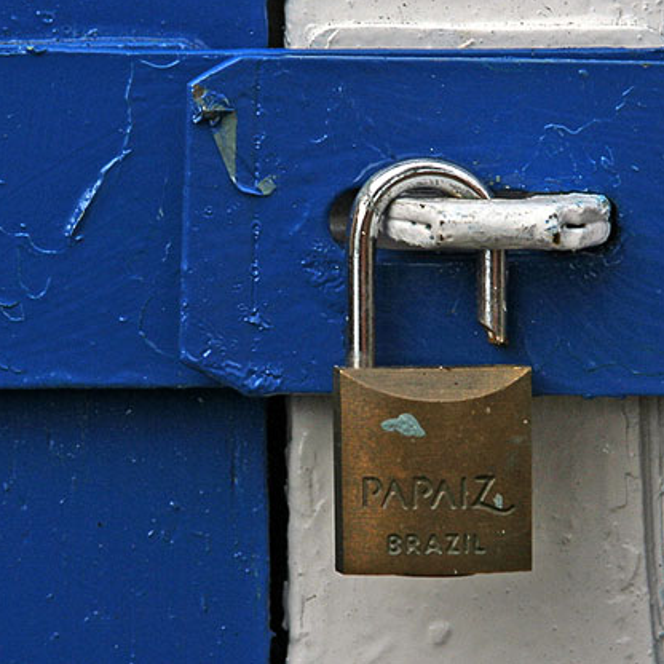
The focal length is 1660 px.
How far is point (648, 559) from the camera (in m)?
0.34
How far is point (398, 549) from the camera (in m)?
0.30
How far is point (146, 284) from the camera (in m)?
0.32
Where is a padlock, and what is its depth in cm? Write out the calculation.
Location: (428, 428)
Opposite edges: (406, 163), (441, 575)
Size in pixels = √((441 - 406)² + (575 - 163)²) = 413 px
Physical size ≈ 7.4 cm
Distance from the camera = focal length · physical size / size in pixels = 1660 · 7.4 / 413 = 29.7 cm
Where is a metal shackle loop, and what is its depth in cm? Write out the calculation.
Location: (367, 248)
Opposite edges: (371, 366), (428, 158)
Size in pixels = √((428 - 371)² + (366 - 158)²) = 216 px
Physical size ≈ 3.9 cm
Distance from the camera = focal length · physical size / size in pixels = 1660 · 3.9 / 216 = 30.0 cm
